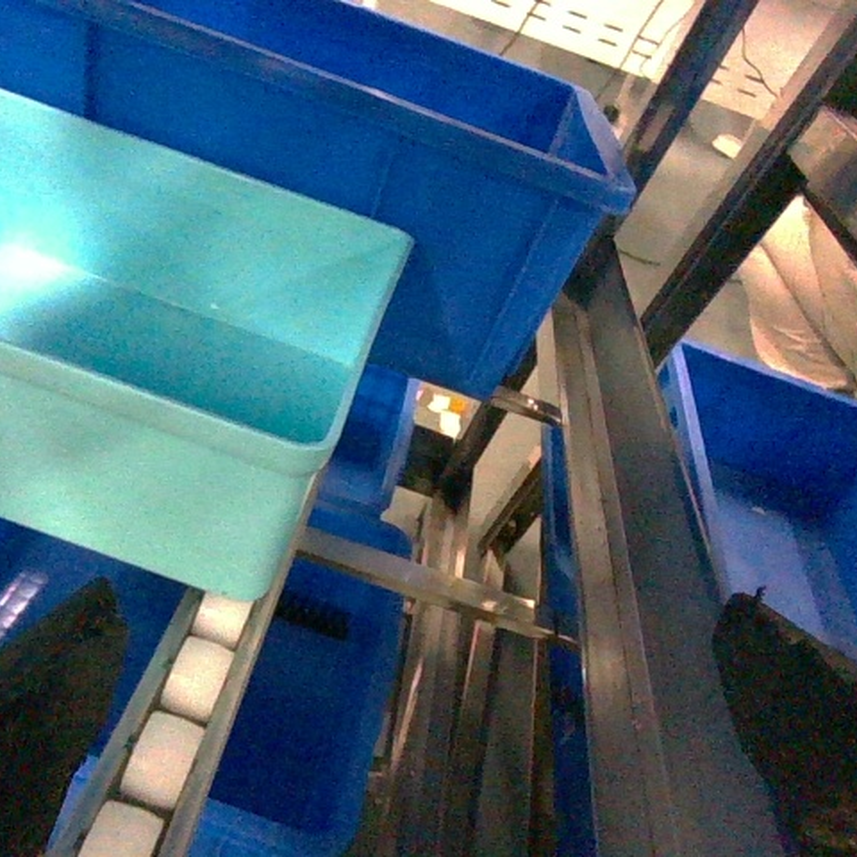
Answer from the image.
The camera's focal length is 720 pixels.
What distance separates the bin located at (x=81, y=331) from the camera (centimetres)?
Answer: 45.0 cm
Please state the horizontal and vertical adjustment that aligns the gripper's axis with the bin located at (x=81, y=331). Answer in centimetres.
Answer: 18.7 cm to the left; 9.4 cm down
